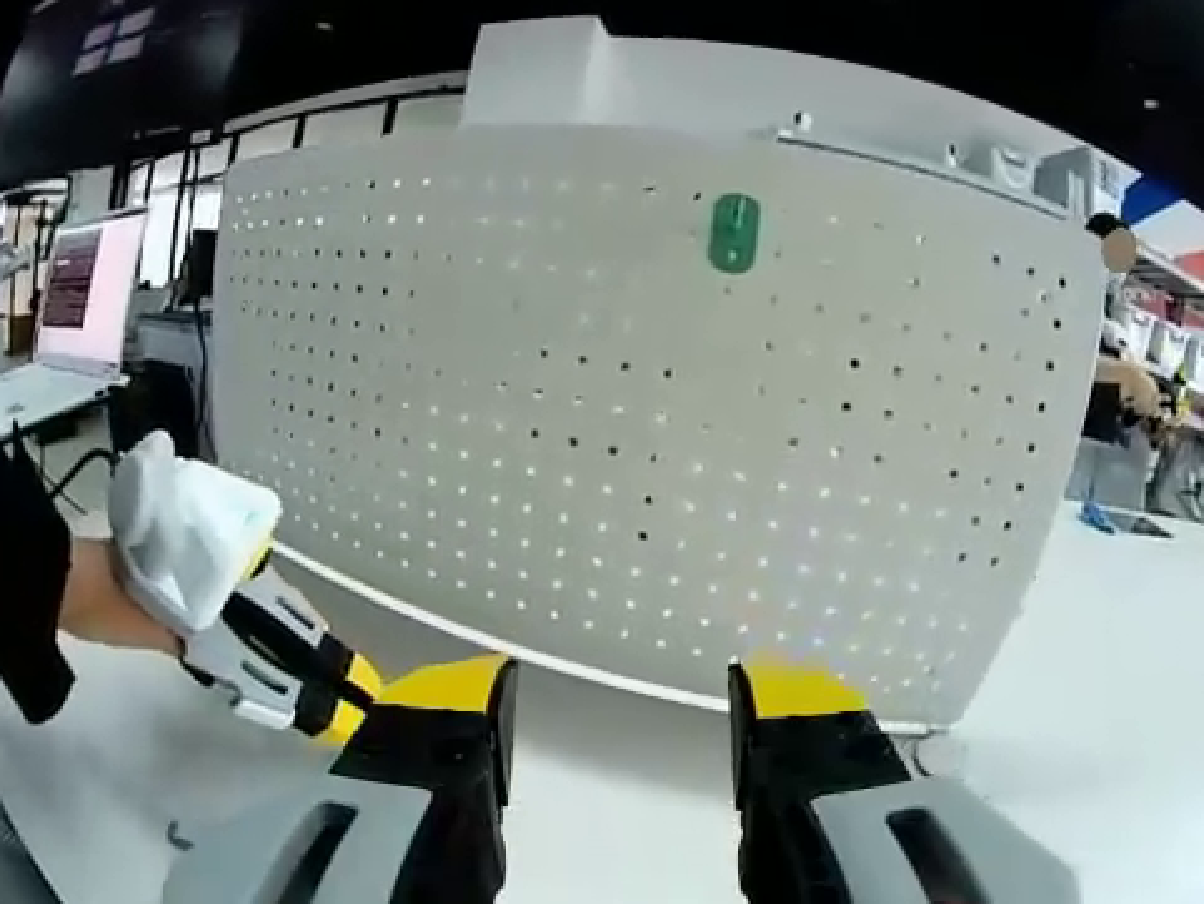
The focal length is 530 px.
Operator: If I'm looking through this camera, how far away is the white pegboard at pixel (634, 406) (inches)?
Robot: 12.1 inches, roughly.
